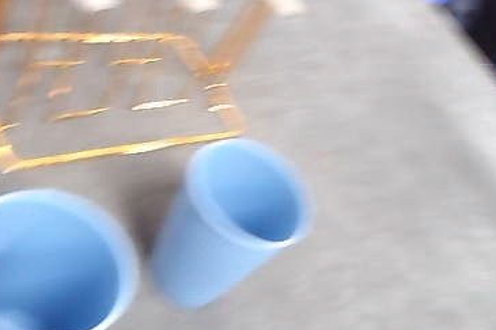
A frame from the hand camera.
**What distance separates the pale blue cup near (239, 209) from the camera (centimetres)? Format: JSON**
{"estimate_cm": 43.9}

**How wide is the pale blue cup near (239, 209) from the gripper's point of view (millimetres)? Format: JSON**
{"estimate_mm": 74}

